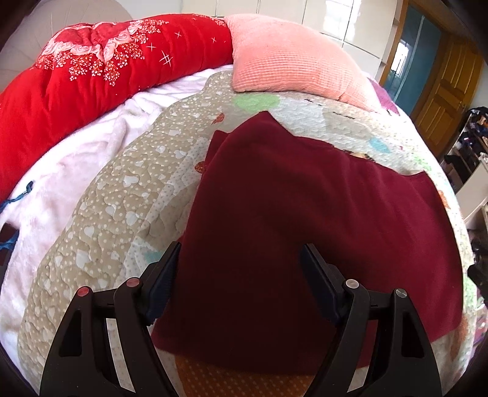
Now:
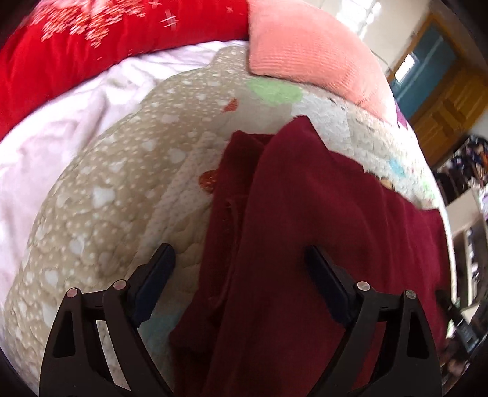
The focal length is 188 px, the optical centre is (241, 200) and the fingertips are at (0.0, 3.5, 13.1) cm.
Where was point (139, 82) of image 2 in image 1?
[150, 111]
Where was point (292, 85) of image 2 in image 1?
[272, 94]
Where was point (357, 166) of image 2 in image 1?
[325, 144]
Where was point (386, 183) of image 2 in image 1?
[358, 154]
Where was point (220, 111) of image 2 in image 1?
[210, 123]
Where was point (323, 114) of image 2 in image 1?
[298, 112]
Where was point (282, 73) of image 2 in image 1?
[260, 86]
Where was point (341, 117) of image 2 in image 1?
[317, 112]
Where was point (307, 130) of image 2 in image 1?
[267, 120]
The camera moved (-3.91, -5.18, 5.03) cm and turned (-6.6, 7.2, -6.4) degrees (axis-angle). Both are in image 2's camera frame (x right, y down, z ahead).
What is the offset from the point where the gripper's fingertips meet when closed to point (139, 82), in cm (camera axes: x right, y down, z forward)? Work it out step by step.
In image 1: (150, 111)
Lens distortion: too large to triangulate
Estimated depth ≈ 17.7 cm
Right of the camera ≈ -12.8 cm
Down from the camera ≈ -14.7 cm
Offset = (right, down, depth) - fingertips = (-12.8, -14.7, 17.7) - (0.0, 3.5, 13.1) = (-12.8, -18.2, 4.6) cm
If I closed now, would that point be between the fingertips? no
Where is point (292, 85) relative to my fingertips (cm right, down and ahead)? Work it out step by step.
In image 1: (272, 94)
Lens distortion: too large to triangulate
Estimated depth ≈ 25.7 cm
Right of the camera ≈ 8.3 cm
Down from the camera ≈ -18.7 cm
Offset = (right, down, depth) - fingertips = (8.3, -18.7, 25.7) - (0.0, 3.5, 13.1) = (8.3, -22.2, 12.6) cm
If I closed now, would that point be between the fingertips? no
